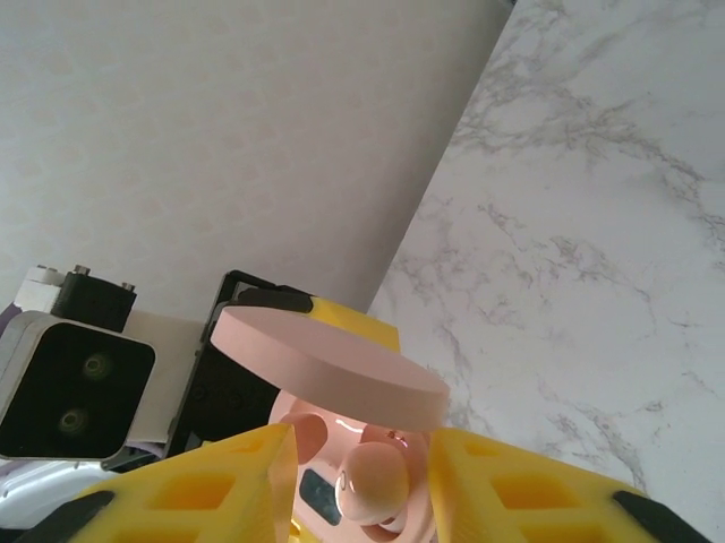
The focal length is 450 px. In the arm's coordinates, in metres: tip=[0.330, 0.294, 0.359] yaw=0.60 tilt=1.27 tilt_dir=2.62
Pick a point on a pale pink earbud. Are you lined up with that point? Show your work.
Pale pink earbud: at (374, 483)
Where the gripper would land, going straight down: (392, 449)
Offset right in the image ≈ -0.003 m
Offset up in the image ≈ -0.006 m
Image right, in the arm's axes = (cos(yaw), sin(yaw)) = (cos(0.60), sin(0.60)) = (0.825, 0.565)
Image up, in the arm's axes = (-sin(yaw), cos(yaw)) = (-0.565, 0.825)
Move = offset right × image right + offset up × image up = -0.003 × (0.825, 0.565) + (-0.006) × (-0.565, 0.825) = (0.001, -0.007) m
Goal = tip + move = (0.330, 0.294) + (0.001, -0.007) = (0.331, 0.287) m
Distance to move = √(0.001² + (-0.007)²) = 0.007 m
Lined up (within 0.02 m)? 0.007 < 0.02, so yes
